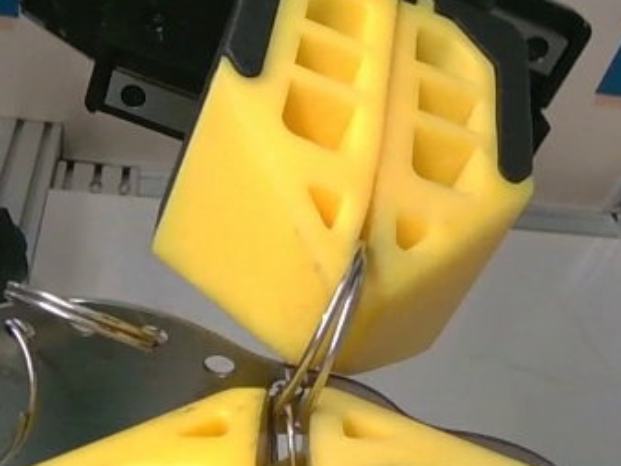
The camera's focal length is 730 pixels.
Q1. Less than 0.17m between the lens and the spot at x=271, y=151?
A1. yep

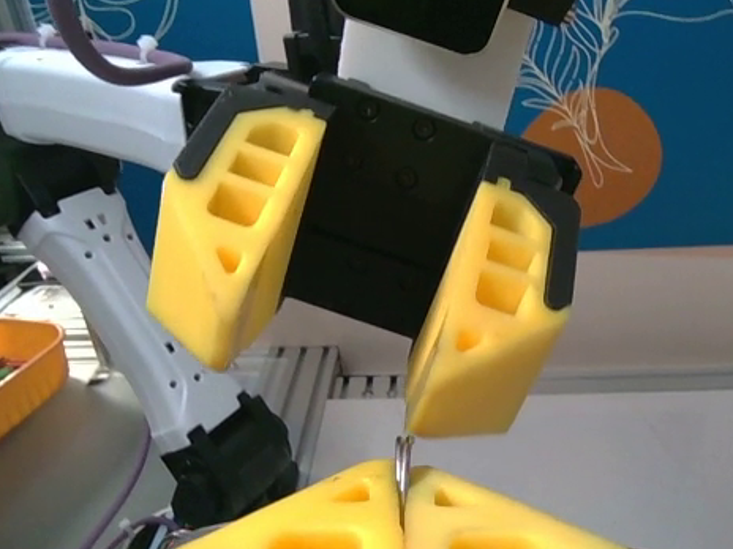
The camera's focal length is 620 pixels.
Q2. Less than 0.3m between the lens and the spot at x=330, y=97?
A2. yep

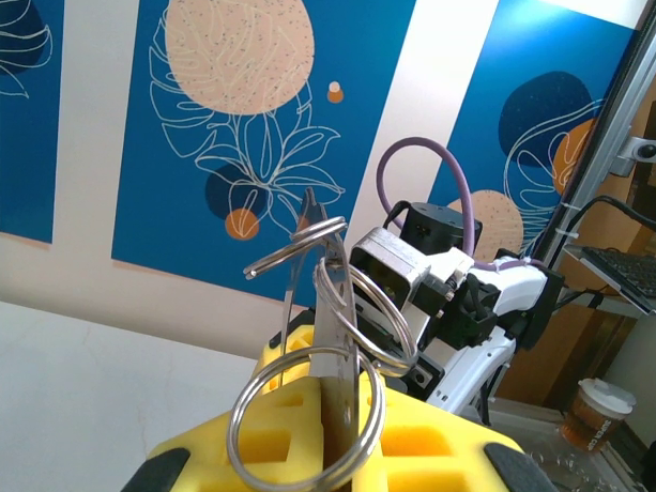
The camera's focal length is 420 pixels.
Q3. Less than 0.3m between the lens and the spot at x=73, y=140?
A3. nope

